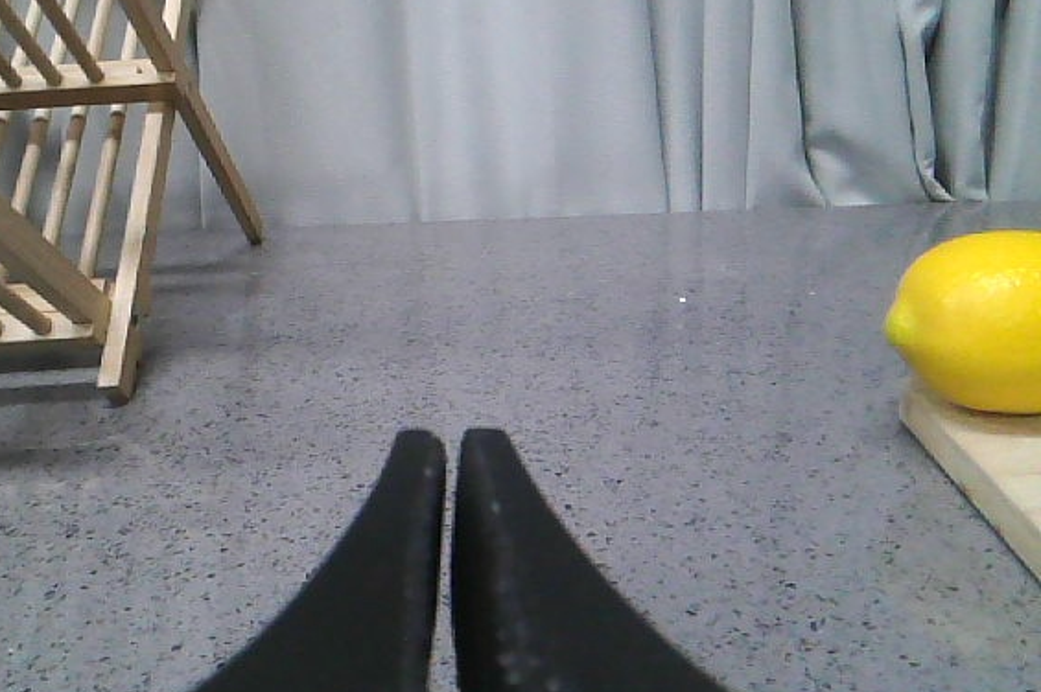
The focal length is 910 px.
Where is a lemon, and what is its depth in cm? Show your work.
Location: (964, 313)
Opposite edges: (962, 236), (962, 405)
Size in pixels = 405 - 236 = 169 px
Physical size ~ 6.0 cm
Distance from the camera = focal length * physical size / size in pixels = 910 * 6.0 / 169 = 32.3 cm
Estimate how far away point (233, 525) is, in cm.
32.8
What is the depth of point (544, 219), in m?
0.71
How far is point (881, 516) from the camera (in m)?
0.31
